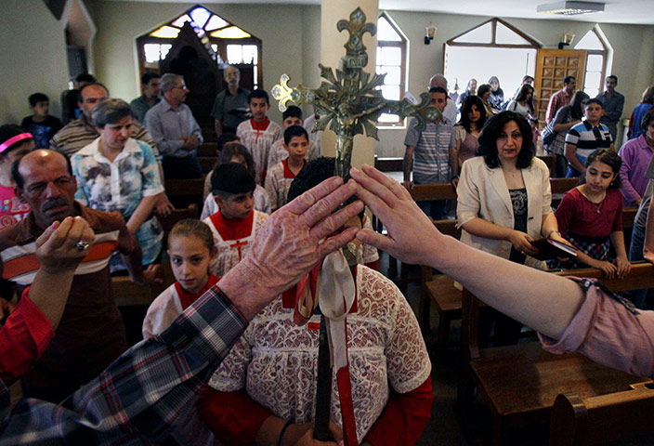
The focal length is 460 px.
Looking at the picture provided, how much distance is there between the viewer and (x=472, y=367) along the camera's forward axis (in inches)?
92.8

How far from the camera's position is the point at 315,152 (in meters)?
4.63

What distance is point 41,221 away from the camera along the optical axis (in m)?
1.81

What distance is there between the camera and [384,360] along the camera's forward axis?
4.50ft

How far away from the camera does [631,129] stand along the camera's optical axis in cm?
721

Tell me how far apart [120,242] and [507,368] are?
1989 millimetres

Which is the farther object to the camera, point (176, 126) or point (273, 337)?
point (176, 126)

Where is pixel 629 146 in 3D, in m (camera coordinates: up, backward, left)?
(0.64, -3.86, -2.53)

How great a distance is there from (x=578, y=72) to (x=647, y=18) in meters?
2.18

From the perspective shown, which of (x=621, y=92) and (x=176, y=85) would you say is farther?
(x=621, y=92)

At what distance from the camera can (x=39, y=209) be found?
1796 millimetres

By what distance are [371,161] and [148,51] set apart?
782cm

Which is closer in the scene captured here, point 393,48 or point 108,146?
point 108,146

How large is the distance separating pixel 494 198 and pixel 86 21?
923 centimetres

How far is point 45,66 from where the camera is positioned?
5844 millimetres

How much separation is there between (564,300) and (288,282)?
556 mm

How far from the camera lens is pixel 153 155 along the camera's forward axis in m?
2.94

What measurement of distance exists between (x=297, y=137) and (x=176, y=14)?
26.2 ft

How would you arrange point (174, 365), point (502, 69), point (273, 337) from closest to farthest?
point (174, 365) < point (273, 337) < point (502, 69)

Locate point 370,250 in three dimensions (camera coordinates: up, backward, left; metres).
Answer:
(-0.15, -2.51, -0.23)

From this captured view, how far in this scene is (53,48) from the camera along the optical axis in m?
6.24

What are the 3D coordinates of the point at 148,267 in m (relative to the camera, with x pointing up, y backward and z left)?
(-0.25, -2.65, 1.03)

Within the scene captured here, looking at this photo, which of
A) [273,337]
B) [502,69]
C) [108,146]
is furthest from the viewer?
[502,69]
